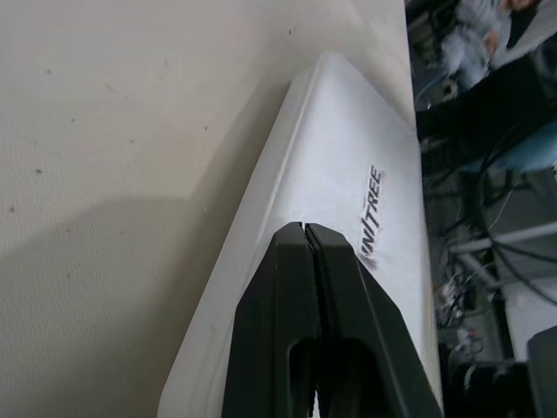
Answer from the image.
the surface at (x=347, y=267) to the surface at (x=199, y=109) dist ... 10.0 centimeters
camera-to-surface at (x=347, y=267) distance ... 7.0 centimeters
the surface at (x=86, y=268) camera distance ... 9.5 centimeters
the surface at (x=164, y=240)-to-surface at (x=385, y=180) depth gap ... 4.3 centimeters
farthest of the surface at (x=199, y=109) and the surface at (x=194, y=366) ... the surface at (x=199, y=109)
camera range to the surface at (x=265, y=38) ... 18.4 centimeters
